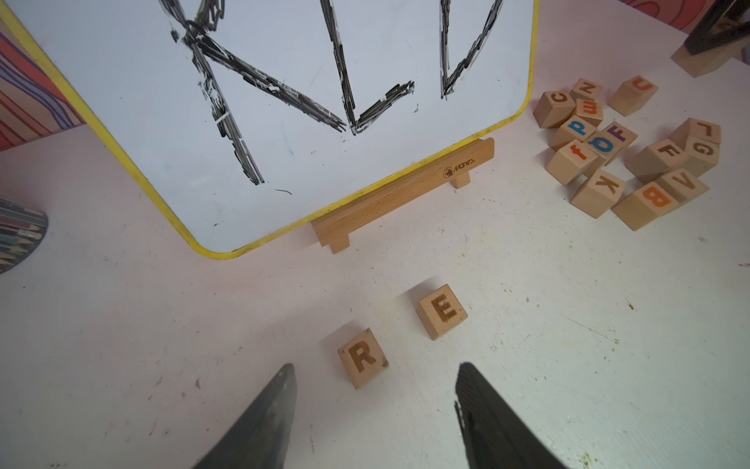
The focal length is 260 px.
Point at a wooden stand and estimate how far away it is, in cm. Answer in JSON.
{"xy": [363, 210], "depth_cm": 22.6}
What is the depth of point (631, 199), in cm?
25.8
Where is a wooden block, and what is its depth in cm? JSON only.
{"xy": [360, 354], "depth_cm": 19.8}
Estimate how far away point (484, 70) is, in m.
0.238
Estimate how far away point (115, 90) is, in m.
0.146
